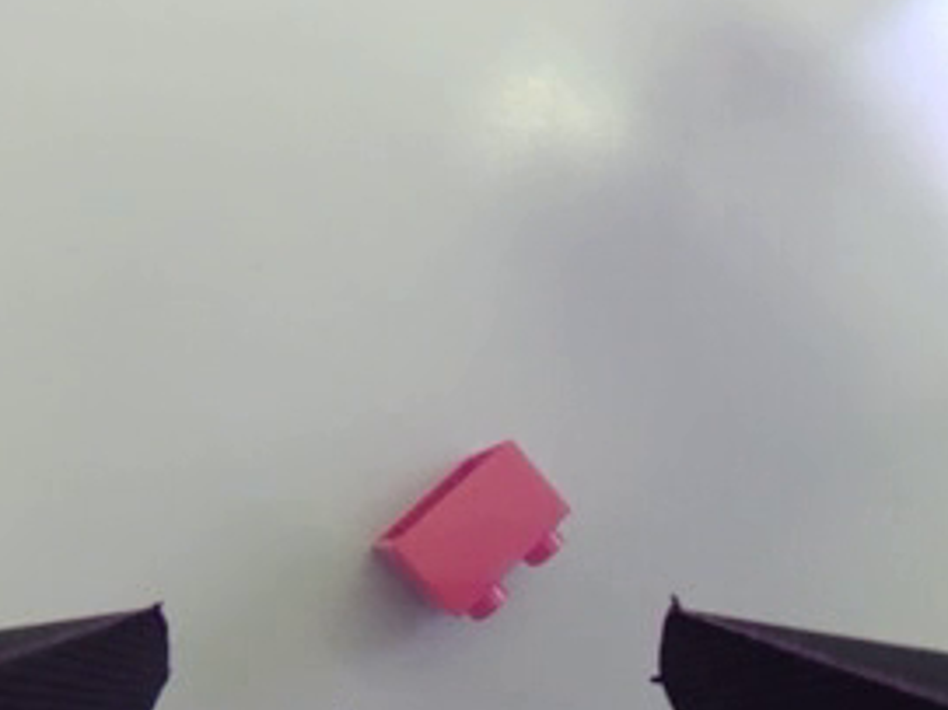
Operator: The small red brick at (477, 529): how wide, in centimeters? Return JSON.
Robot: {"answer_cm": 2.2}
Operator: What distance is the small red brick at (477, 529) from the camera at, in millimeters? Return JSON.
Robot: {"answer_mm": 149}
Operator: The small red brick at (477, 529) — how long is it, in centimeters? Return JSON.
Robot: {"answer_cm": 3.4}
